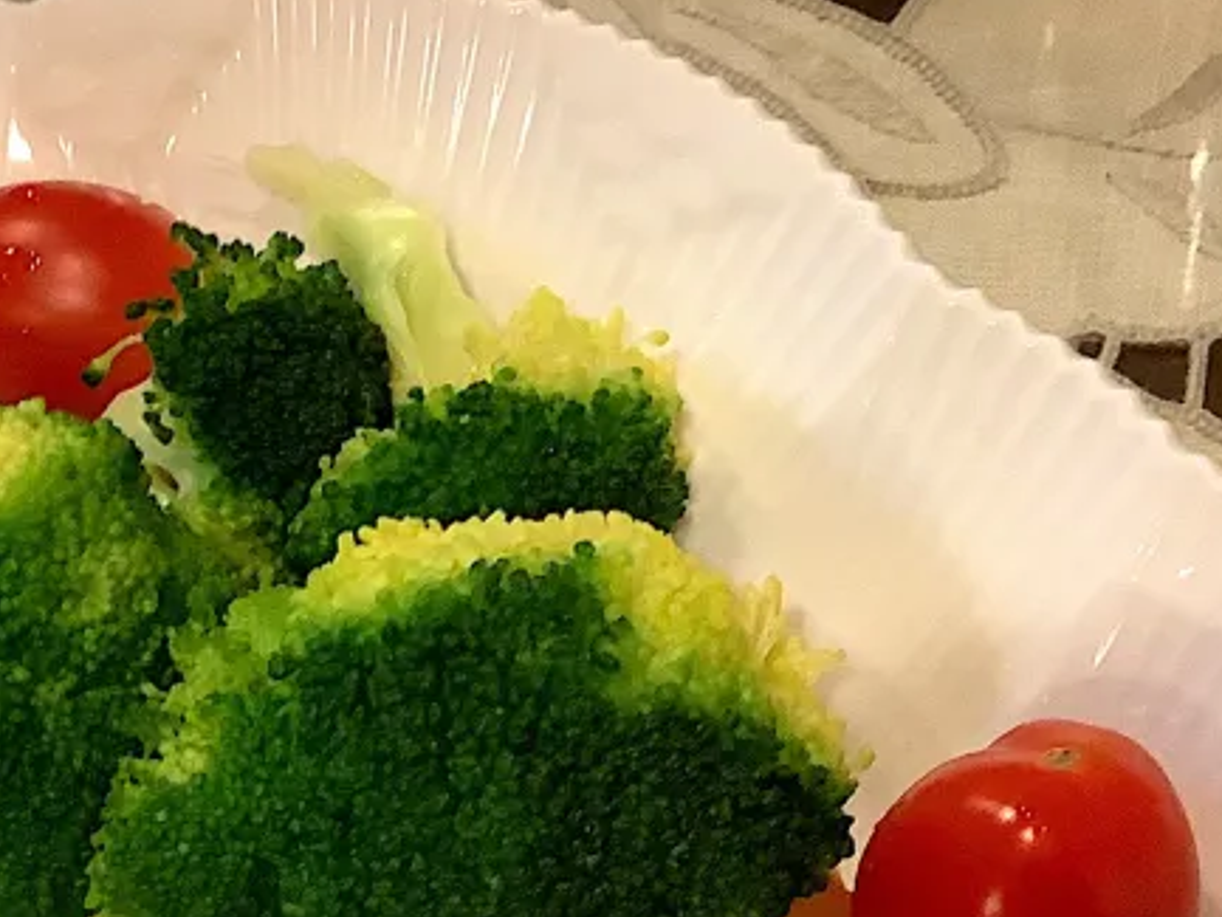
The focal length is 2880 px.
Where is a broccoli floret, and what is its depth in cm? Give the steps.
Pixel: (489, 774)
Endpoints: (111, 802), (850, 746)
Apparent span = sqrt((850 - 111)^2 + (802 - 746)^2) = 741 px
True span ≈ 5.5 cm
Depth = focal length * true span / apparent span = 2880 * 5.5 / 741 = 21.4 cm
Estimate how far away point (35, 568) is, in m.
0.23
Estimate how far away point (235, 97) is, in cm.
28.1
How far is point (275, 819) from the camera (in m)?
0.22
